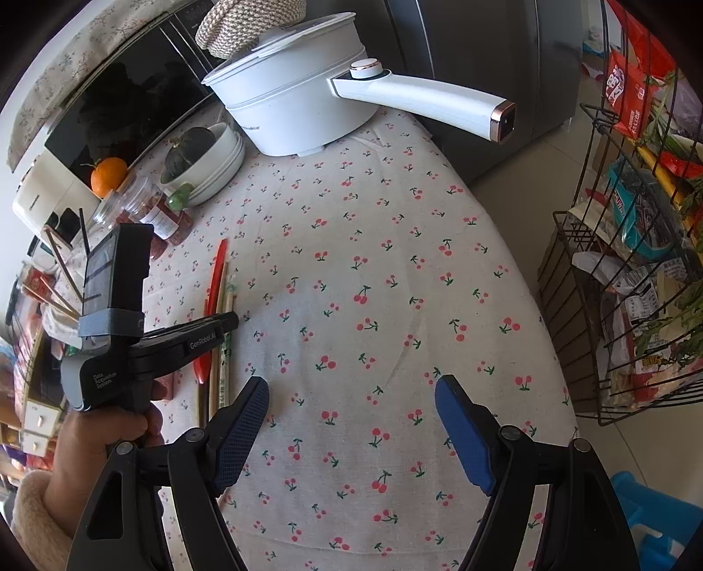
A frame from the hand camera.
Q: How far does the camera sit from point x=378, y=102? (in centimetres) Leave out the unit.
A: 22
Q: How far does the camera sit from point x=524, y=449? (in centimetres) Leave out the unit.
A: 6
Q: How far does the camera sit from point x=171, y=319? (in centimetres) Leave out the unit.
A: 30
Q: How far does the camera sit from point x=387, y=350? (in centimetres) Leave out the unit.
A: 21
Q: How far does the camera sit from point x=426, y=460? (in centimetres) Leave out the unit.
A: 17
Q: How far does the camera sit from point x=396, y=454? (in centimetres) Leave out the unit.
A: 17
